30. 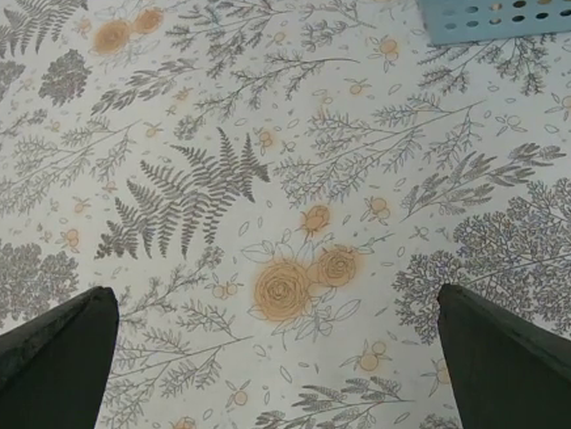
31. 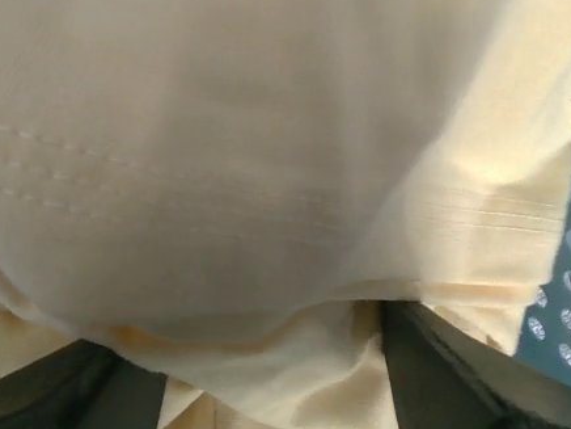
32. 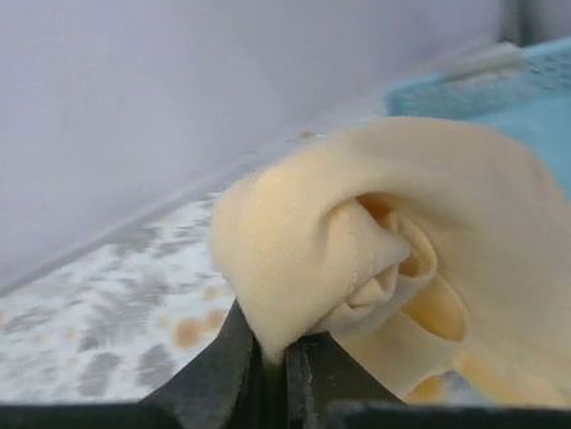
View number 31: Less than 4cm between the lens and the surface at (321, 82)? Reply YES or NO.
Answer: NO
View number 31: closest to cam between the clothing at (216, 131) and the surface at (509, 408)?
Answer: The surface at (509, 408) sits closer.
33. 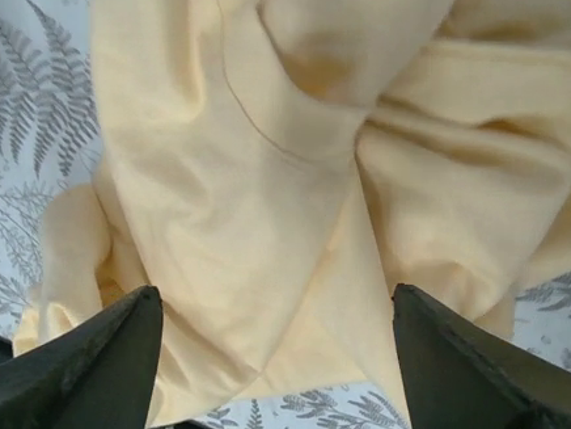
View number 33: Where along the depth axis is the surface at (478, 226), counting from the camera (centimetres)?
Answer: Somewhere near 20.8cm.
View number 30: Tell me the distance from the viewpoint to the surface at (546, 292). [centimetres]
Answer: Maybe 33.9cm.
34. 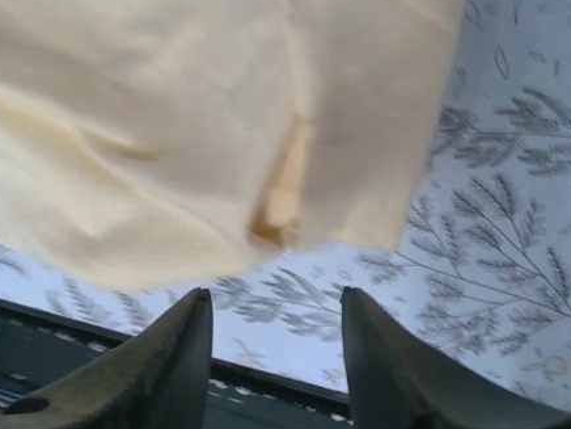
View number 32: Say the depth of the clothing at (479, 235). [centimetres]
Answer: The camera is 14.3cm from the clothing at (479, 235).
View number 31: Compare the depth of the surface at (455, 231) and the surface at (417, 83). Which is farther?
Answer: It's the surface at (455, 231).
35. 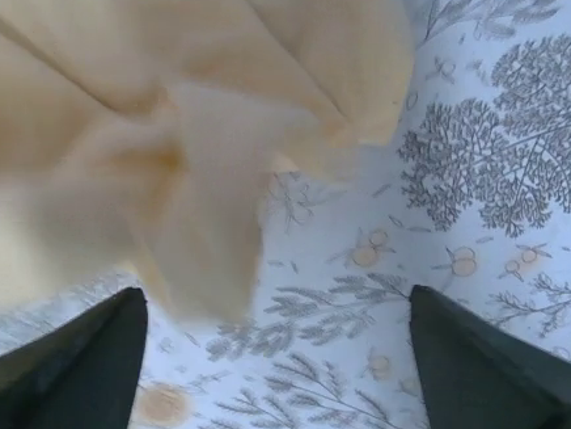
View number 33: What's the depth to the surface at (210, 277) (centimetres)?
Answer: I'd say 26.3cm.
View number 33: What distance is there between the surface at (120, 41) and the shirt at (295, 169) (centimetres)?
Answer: I'd say 9.1cm.
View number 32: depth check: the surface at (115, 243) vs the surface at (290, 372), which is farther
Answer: The surface at (115, 243) is further.
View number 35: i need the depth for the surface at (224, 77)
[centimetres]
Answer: 24.7cm.
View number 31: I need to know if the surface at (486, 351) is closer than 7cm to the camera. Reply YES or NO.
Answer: NO
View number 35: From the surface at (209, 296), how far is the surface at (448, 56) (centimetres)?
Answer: Somewhere around 15.5cm.
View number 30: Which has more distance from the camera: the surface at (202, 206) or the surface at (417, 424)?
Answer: That would be the surface at (202, 206).
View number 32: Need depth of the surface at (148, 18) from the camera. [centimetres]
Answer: That's 55.3cm.
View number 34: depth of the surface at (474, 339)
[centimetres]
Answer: 27.4cm, roughly.
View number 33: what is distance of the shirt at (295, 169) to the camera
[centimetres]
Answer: About 20.9cm from the camera.
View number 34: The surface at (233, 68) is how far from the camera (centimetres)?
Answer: The depth is 27.5cm.
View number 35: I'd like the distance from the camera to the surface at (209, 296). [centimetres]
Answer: About 27.7cm from the camera.
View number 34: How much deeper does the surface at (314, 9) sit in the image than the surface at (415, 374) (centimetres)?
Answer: About 14.3cm.
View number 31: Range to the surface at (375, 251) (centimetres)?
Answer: That's 11.1cm.
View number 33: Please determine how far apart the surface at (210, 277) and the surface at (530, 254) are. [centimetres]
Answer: Somewhere around 13.9cm.
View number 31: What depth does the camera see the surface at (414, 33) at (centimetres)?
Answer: That's 9.3cm.
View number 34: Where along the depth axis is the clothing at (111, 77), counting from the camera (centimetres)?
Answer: That's 29.8cm.
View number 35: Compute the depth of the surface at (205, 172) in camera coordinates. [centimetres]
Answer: It's 25.7cm away.
